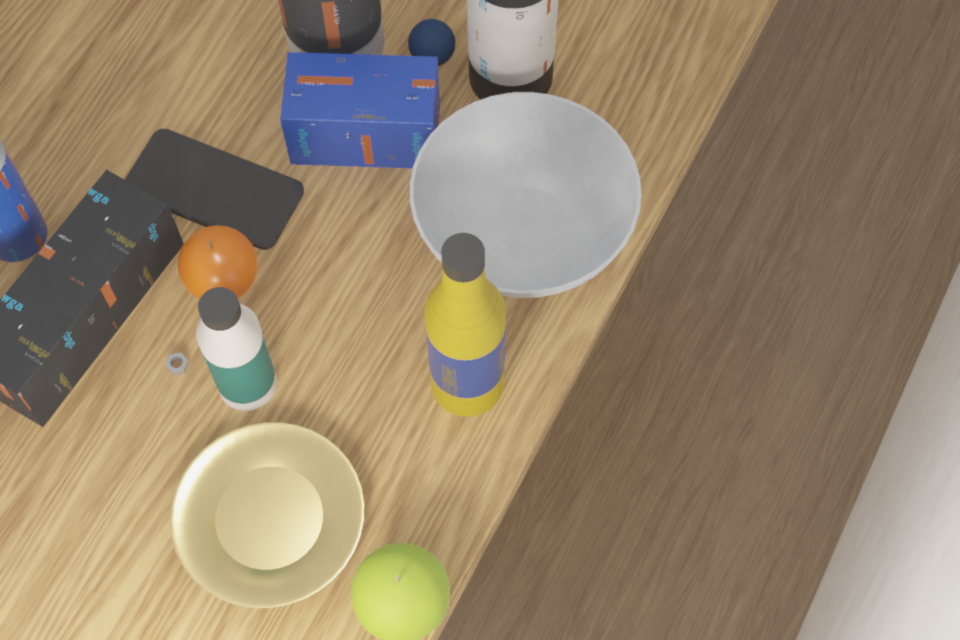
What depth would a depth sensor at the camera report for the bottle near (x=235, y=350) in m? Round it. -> 1.1 m
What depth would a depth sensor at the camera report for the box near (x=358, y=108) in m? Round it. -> 1.3 m
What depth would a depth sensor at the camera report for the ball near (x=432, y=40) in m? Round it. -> 1.3 m
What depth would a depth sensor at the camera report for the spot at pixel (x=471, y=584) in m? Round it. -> 1.8 m
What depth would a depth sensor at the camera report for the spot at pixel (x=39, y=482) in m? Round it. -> 1.2 m
